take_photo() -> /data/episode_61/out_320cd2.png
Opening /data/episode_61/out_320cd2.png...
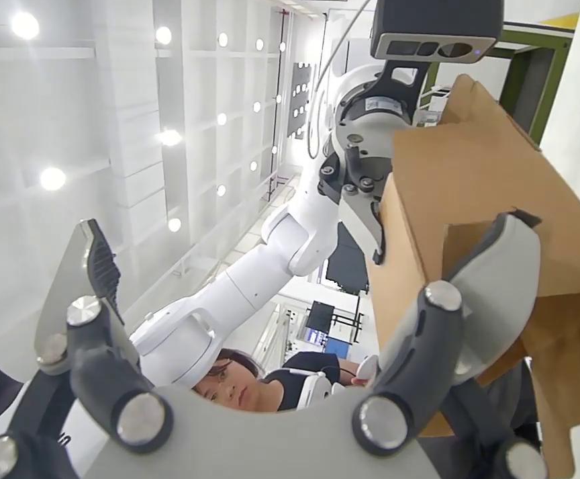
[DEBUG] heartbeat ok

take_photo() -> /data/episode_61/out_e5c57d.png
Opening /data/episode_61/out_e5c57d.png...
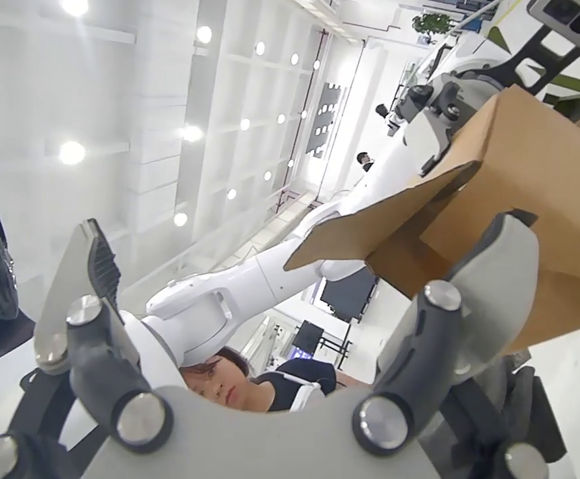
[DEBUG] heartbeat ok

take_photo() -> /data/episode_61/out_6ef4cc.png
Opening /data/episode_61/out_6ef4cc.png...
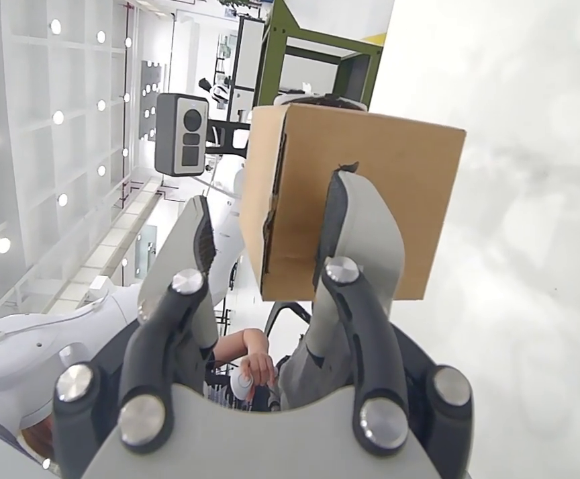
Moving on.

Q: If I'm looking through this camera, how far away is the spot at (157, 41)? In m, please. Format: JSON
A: {"answer_m": 4.92}
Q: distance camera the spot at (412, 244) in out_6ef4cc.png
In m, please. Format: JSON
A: {"answer_m": 0.15}
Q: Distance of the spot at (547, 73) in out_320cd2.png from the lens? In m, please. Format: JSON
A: {"answer_m": 0.68}
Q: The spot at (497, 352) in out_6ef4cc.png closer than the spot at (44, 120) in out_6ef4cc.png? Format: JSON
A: {"answer": true}
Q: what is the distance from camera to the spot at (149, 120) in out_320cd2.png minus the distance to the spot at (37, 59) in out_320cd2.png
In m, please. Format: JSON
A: {"answer_m": 1.16}
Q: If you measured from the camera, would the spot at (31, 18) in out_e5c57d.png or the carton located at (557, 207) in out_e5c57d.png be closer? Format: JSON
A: {"answer": "carton located at (557, 207) in out_e5c57d.png"}
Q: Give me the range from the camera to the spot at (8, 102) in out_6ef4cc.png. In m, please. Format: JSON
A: {"answer_m": 3.40}
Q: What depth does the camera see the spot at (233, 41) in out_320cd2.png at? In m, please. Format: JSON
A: {"answer_m": 4.76}
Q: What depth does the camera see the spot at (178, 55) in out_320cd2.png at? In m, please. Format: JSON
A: {"answer_m": 4.02}
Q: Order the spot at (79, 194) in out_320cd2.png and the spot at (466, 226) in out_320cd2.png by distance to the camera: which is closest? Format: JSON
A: {"answer": "spot at (466, 226) in out_320cd2.png"}
